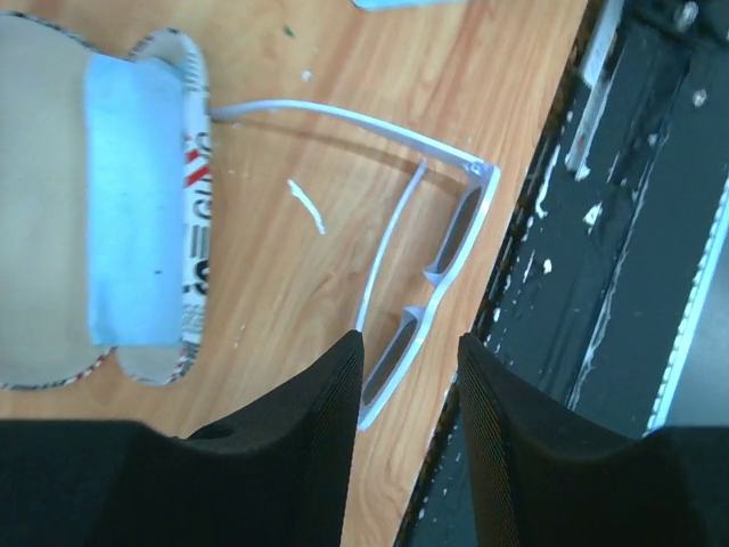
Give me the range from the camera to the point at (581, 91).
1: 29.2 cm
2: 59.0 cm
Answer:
1
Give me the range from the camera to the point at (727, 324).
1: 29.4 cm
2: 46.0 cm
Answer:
1
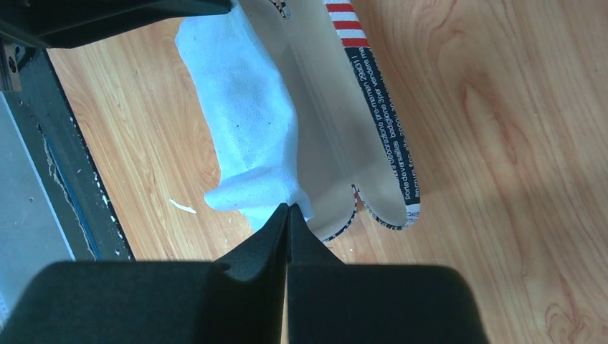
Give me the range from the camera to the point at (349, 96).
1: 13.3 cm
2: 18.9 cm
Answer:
2
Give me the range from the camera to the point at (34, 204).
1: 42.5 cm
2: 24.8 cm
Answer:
1
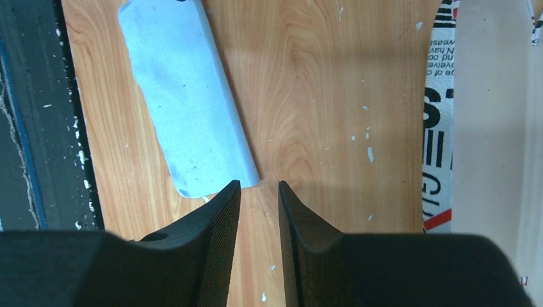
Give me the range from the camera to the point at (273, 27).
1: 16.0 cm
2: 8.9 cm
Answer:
1
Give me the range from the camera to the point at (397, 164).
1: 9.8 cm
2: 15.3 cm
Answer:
2
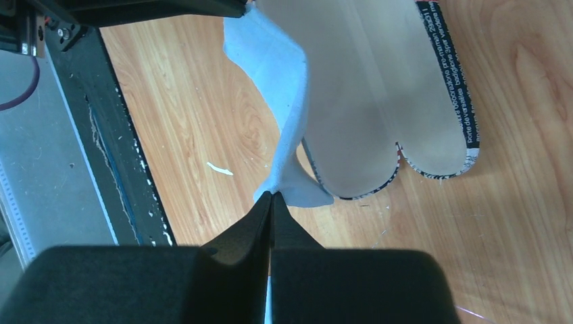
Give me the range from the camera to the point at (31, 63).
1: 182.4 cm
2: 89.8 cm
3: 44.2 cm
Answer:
3
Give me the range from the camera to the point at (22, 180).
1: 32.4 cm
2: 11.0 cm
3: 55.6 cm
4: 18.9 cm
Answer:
3
